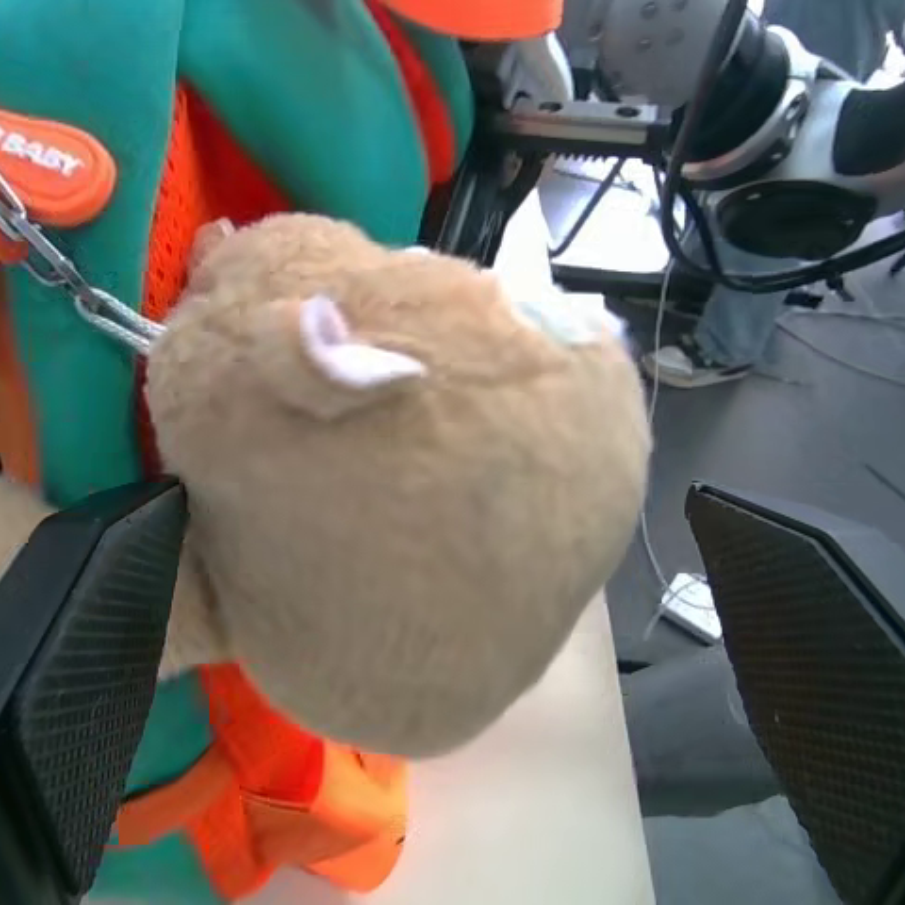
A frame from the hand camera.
> From this photo, how wide is the beige plush toy? Reply in plain English.
The beige plush toy is roughly 6.4 cm across.
> Report the point-to-point distance between the backpack at [225, 123] and the beige plush toy at [410, 447]. Reply in plain English.
Taking depth into account, the backpack at [225, 123] and the beige plush toy at [410, 447] are 6.8 cm apart.
> Tell me which of the backpack and the beige plush toy is more distant from the lens. Reply in plain English.
Given the backpack and the beige plush toy, the farther one from the lens is the backpack.
